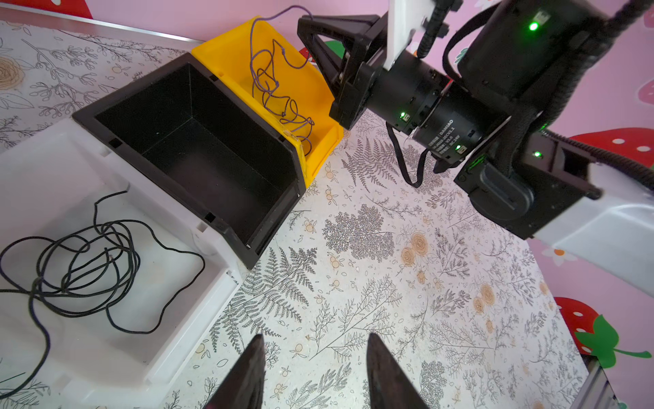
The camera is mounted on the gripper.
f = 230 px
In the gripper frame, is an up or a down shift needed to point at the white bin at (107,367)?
down
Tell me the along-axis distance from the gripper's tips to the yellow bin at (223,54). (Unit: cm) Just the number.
25
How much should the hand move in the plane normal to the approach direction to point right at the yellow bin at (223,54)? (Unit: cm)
left 10; up 12
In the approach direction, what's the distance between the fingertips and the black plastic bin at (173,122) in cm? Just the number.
23
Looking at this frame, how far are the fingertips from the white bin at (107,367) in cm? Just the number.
17
